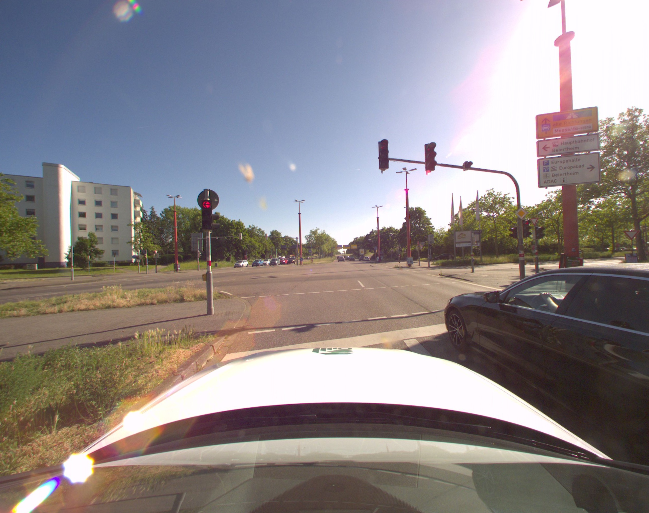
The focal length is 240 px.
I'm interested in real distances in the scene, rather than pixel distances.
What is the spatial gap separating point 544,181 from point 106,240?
243ft

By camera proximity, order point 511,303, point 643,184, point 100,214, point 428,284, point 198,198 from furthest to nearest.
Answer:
point 100,214, point 643,184, point 428,284, point 198,198, point 511,303

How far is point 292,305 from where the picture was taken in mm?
7896

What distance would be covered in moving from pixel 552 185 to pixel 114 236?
73.8m

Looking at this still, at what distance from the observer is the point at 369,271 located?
76.7 feet

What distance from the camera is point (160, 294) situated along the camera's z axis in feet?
30.8

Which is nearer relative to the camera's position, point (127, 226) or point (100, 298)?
point (100, 298)

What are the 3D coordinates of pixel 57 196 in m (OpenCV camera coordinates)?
(-53.65, -11.35, 47.98)

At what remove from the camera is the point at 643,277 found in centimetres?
175

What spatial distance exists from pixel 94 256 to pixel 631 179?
76.1 metres

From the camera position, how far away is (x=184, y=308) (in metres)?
7.93

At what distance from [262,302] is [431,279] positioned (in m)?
10.7

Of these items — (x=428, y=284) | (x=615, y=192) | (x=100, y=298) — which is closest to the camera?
(x=100, y=298)

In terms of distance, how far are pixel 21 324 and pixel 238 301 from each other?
5.44m

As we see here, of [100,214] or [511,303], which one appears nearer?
[511,303]

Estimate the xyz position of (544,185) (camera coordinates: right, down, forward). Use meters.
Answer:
(8.61, -2.75, 9.70)

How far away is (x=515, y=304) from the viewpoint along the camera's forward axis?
9.46 feet

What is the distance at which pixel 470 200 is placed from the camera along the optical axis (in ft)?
126

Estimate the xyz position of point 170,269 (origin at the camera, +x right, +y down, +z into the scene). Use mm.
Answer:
(-31587, 2758, 48380)

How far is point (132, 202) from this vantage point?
2353 inches

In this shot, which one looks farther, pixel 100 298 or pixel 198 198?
pixel 100 298

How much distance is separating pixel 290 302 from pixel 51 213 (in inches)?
2618

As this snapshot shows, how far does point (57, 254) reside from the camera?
47.8m
